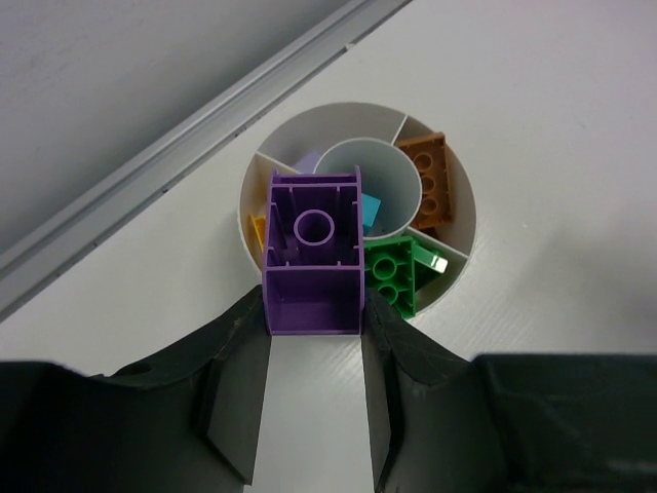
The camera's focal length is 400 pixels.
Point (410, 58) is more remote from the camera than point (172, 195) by 6 cm.
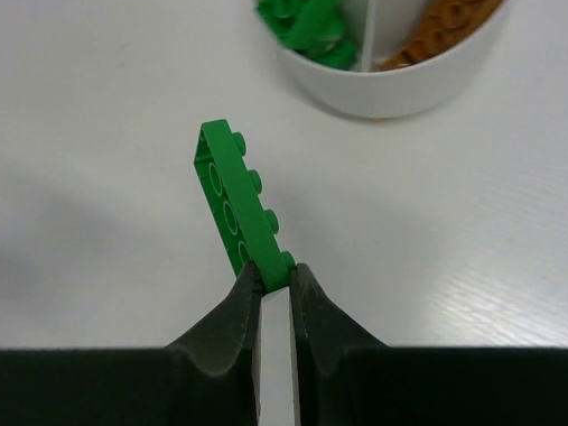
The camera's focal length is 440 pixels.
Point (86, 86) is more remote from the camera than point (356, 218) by 8 cm.
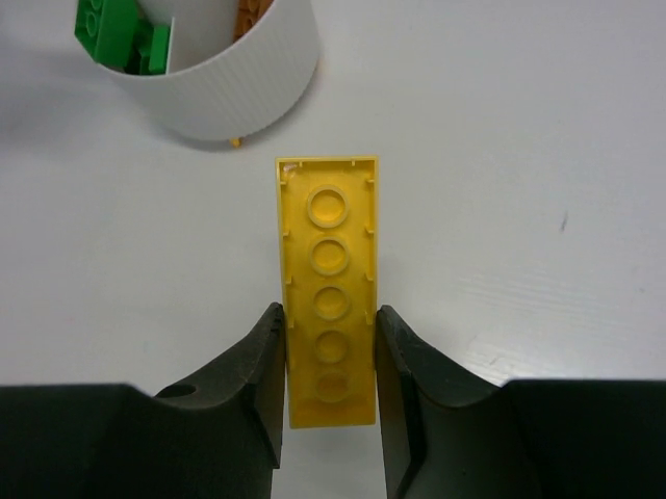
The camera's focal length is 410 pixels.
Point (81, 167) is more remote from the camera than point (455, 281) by 9 cm.
